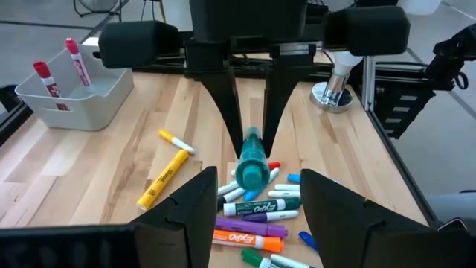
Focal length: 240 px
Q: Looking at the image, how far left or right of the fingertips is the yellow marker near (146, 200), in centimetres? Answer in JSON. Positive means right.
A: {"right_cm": -14.9}
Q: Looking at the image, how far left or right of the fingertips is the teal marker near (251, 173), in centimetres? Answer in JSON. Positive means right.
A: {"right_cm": -0.4}
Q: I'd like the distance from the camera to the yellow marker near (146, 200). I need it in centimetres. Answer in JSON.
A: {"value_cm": 35.3}
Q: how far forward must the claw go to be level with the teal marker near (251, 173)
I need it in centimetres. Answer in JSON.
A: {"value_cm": 1.4}
